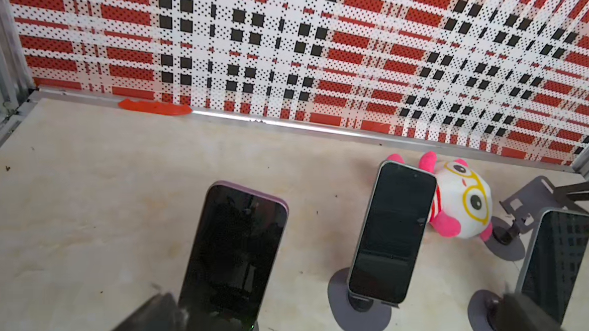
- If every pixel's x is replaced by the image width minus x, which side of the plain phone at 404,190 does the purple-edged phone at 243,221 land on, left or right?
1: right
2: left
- 1
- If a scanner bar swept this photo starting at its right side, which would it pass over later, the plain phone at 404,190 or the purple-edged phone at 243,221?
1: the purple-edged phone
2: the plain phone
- 1
